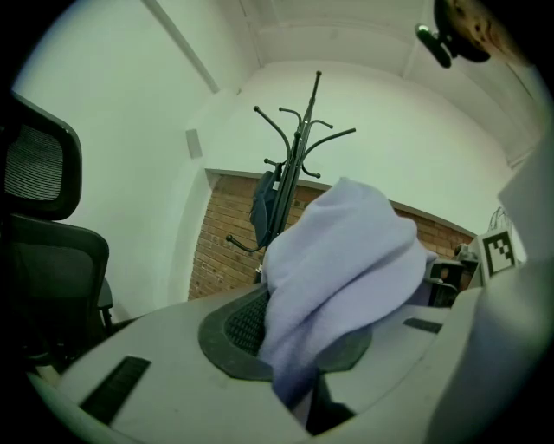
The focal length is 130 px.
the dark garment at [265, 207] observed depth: 38.4 centimetres.
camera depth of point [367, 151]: 65.7 centimetres.
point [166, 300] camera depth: 75.5 centimetres.
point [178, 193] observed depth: 84.7 centimetres.
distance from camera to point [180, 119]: 67.8 centimetres.
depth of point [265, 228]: 38.3 centimetres.
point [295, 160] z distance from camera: 41.8 centimetres.
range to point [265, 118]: 39.7 centimetres.
